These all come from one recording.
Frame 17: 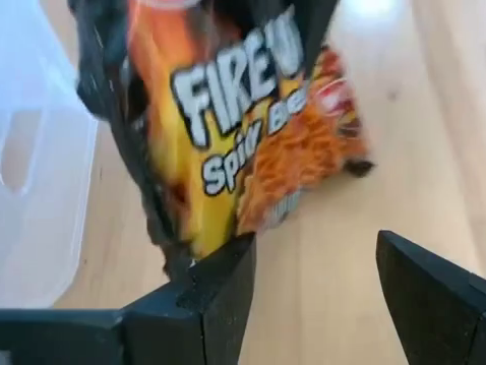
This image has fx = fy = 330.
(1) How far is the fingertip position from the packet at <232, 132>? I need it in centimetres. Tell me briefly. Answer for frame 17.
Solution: Looks like 4.5 centimeters.
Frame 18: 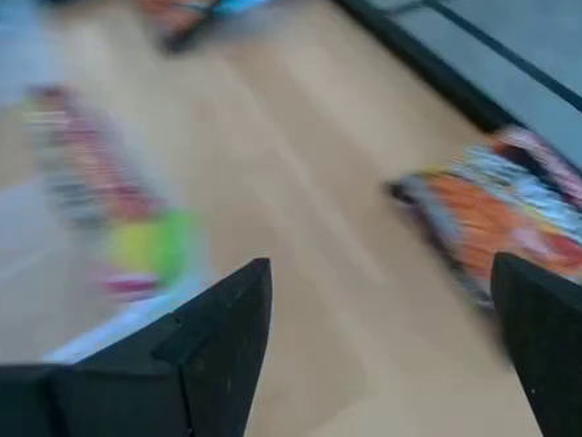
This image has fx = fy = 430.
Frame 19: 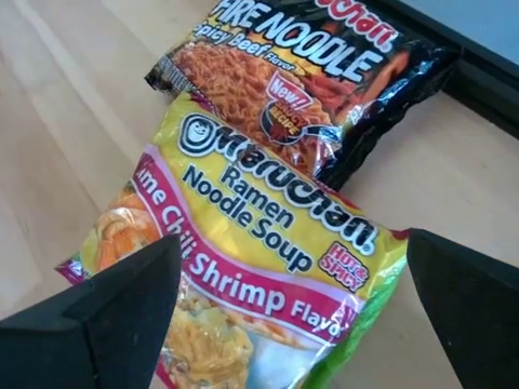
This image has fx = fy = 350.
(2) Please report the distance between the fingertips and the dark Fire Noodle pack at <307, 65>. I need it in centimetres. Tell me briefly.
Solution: Looks like 11.0 centimeters.
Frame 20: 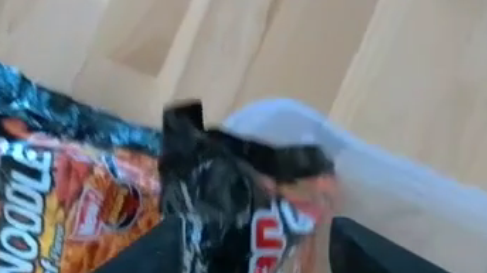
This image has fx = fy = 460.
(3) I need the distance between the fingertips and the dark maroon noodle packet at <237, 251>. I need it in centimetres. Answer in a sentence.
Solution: The gap is 1.1 centimeters.
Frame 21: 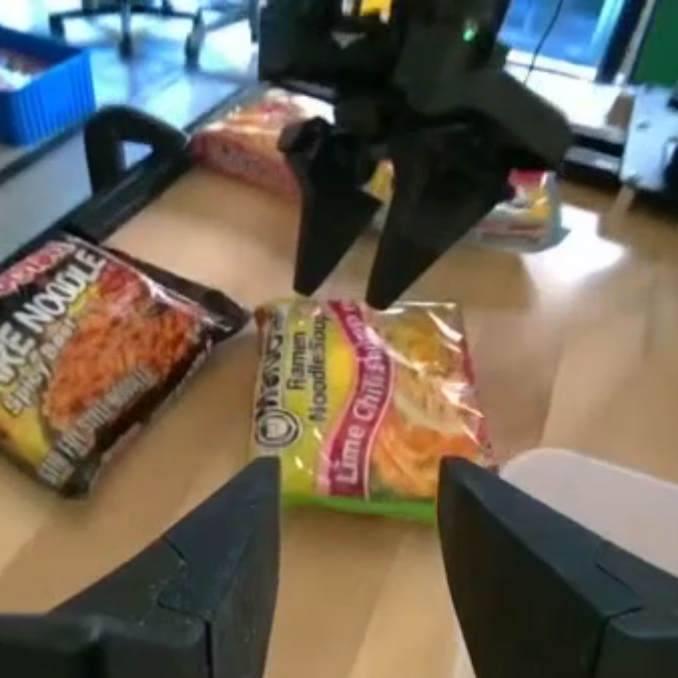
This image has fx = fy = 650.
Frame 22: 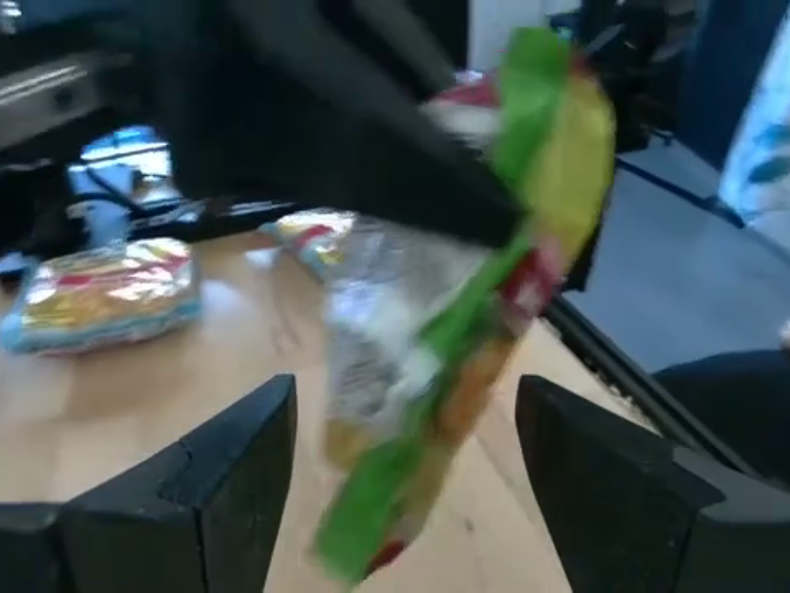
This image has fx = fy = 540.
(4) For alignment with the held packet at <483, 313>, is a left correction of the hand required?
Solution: No.
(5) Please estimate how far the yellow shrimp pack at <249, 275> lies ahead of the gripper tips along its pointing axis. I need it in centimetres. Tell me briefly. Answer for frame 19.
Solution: 2.4 centimeters more.
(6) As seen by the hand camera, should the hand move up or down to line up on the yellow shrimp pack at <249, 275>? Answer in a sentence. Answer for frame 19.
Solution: Shift down, then it points at the yellow shrimp pack at <249, 275>.
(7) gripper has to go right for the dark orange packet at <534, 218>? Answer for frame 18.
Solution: Yes.
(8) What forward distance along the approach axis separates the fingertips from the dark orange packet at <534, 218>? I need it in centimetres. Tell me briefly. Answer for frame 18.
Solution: About 15.5 centimeters along the axis.
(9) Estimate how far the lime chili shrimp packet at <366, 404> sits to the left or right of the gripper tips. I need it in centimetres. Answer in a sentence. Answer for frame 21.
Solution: My estimate is 2.0 centimeters to the right.
